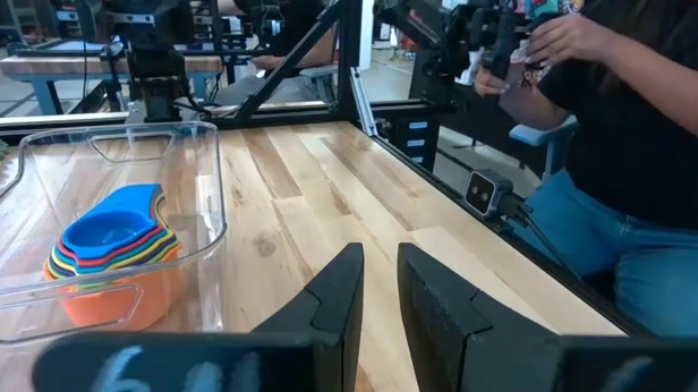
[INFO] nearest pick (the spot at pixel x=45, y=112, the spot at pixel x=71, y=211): The spot at pixel x=71, y=211.
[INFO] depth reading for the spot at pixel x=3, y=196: 453 millimeters.
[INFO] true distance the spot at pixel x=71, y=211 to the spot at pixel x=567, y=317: 529 millimeters.
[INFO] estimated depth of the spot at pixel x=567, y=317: 304 millimeters.
